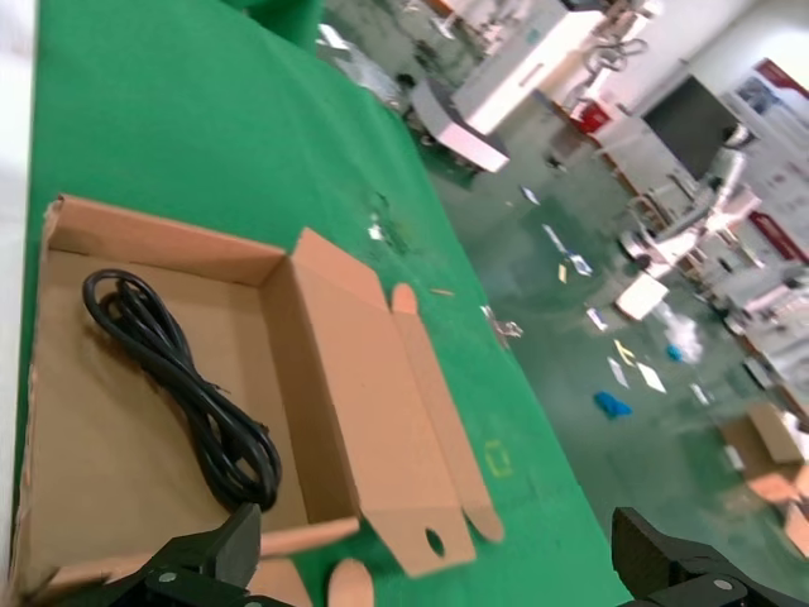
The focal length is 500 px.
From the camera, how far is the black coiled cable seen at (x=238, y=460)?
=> About 34.3 cm
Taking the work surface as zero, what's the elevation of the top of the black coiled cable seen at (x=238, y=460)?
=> About 4.0 cm
